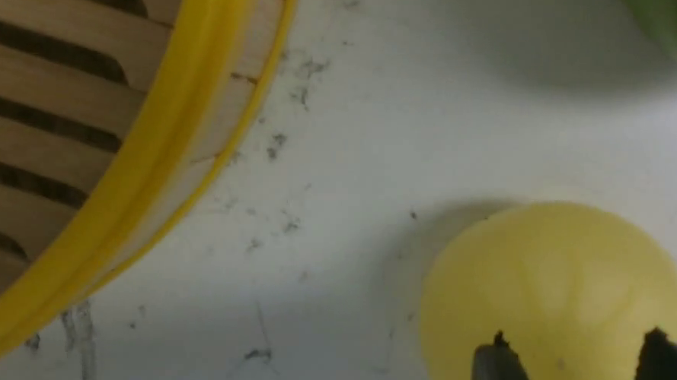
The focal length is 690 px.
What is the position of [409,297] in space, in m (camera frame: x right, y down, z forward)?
(0.017, 0.026, 0.168)

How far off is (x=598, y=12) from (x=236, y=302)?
0.352 ft

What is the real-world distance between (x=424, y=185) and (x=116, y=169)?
0.271 feet

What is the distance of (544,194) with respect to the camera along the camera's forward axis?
0.164 metres

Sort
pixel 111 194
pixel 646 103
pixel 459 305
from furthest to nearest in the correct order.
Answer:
pixel 646 103, pixel 459 305, pixel 111 194

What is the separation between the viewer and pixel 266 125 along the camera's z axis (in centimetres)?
16.6

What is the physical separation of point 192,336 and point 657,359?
0.109 m

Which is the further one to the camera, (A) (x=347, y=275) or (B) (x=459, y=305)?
(A) (x=347, y=275)

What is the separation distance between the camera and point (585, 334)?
12.8 centimetres

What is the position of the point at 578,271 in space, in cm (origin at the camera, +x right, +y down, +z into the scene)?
(4.5, 1.5, 13.2)

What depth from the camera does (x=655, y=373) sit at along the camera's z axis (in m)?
0.101

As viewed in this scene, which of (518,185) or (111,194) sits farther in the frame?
(518,185)

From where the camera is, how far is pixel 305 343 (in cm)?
17.0

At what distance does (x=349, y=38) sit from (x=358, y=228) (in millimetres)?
45

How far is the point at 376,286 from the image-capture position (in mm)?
168

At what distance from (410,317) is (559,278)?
0.046 metres

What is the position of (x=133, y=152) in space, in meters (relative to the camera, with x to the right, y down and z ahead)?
(-0.031, -0.006, 0.102)

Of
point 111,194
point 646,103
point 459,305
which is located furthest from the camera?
point 646,103

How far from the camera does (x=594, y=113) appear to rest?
0.529 ft

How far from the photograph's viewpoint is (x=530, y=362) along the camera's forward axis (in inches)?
5.14

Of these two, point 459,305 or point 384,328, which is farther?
point 384,328

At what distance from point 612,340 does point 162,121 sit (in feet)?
0.292

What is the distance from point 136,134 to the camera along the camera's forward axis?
0.102 metres
